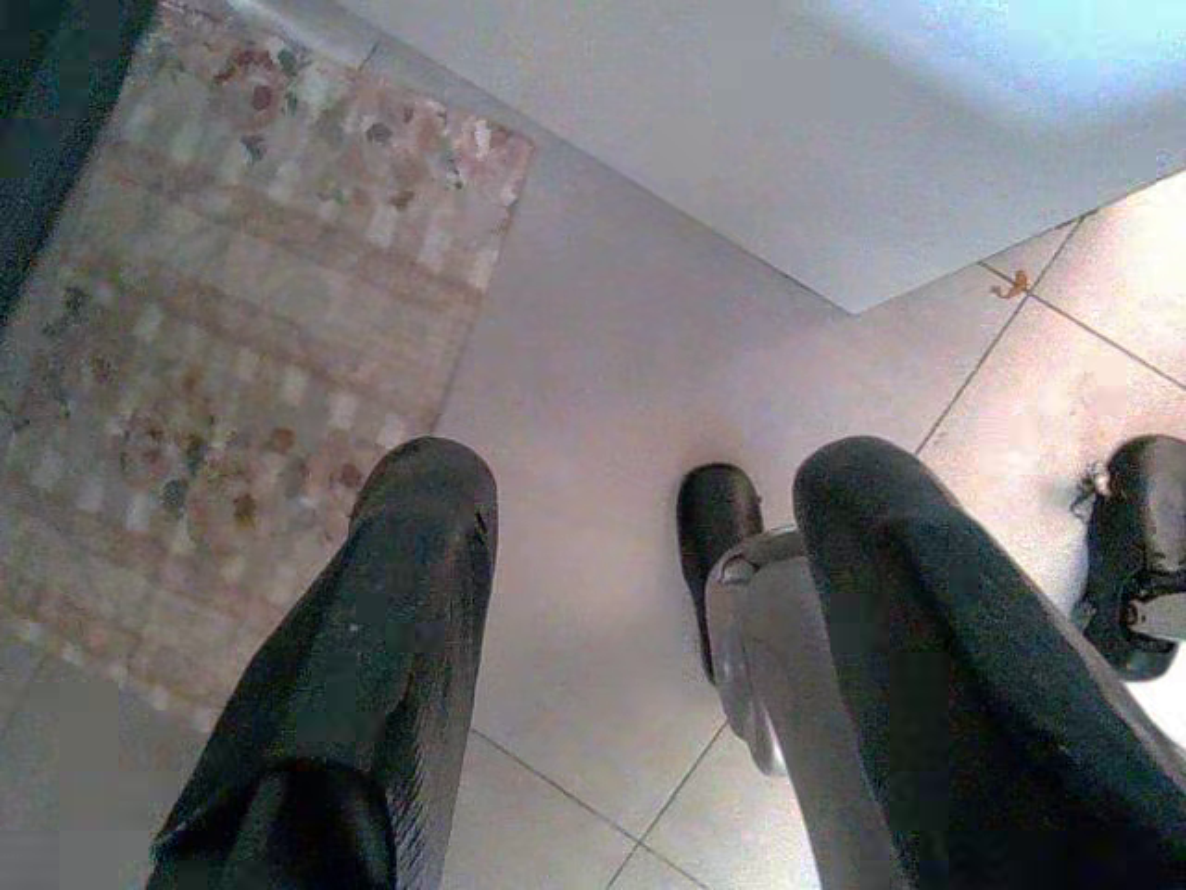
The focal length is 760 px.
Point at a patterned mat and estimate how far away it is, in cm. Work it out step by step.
Location: (204, 353)
Edges: (85, 665), (363, 70)
Apparent size = √((363 − 85)² + (665 − 70)²) = 657 px
Actual size ≈ 58.9 cm
Distance = focal length × actual size ÷ apparent size = 760 × 58.9 ÷ 657 = 68.1 cm
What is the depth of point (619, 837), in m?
0.651
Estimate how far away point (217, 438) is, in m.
0.660
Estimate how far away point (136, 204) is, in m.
0.652
